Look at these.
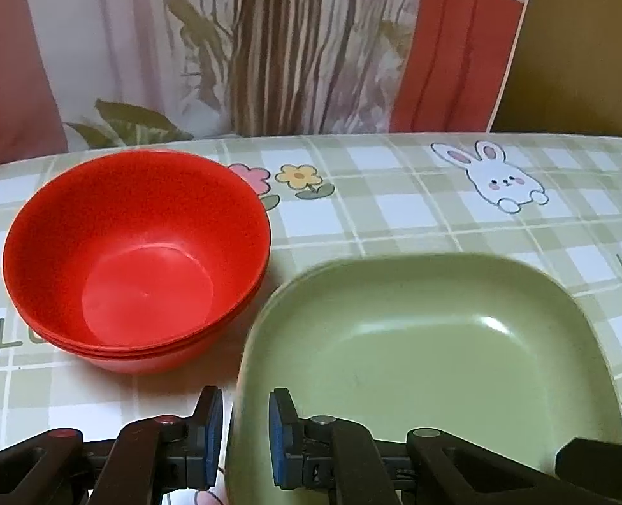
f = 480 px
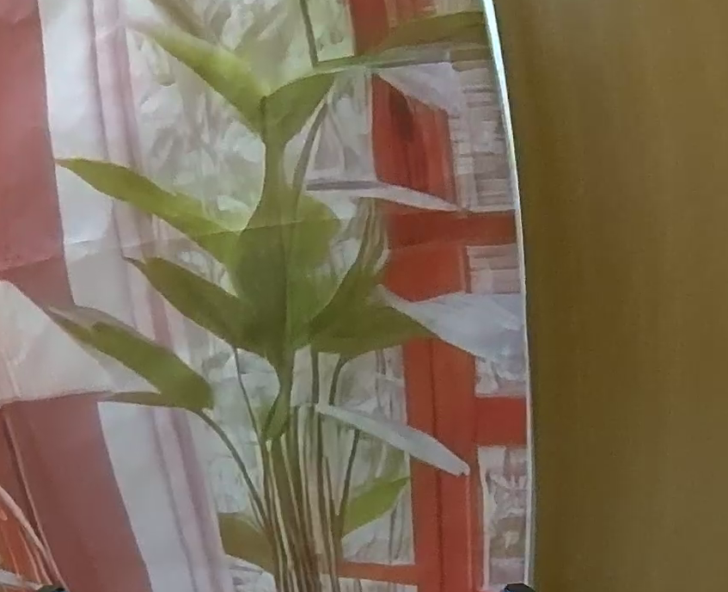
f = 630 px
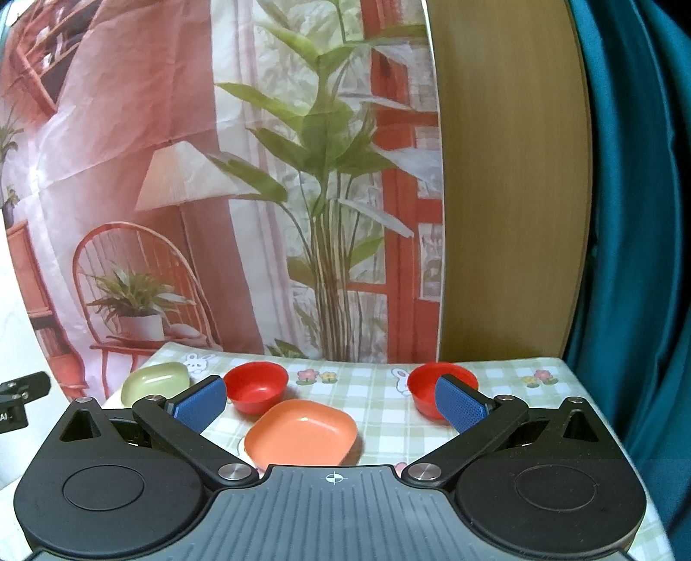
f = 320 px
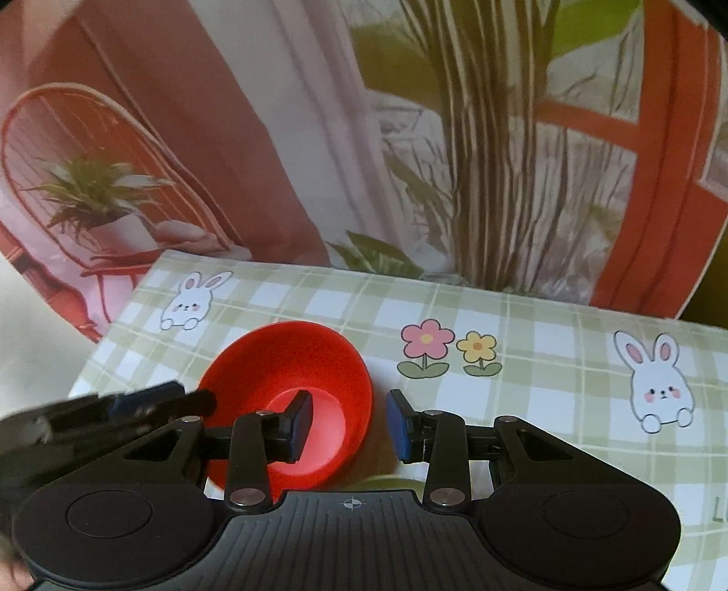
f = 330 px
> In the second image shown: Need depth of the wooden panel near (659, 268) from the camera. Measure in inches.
about 21.0 inches
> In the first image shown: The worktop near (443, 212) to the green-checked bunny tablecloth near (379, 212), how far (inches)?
about 1.8 inches
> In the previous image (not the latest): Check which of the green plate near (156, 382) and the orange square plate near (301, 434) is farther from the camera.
the green plate
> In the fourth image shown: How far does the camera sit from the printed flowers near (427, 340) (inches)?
about 10.4 inches
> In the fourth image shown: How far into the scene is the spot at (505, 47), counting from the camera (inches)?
about 5.3 inches
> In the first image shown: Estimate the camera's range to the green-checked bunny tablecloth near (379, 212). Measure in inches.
about 11.8 inches
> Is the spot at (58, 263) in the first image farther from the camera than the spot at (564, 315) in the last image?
no
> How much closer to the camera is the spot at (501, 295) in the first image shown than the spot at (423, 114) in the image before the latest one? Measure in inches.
9.6 inches
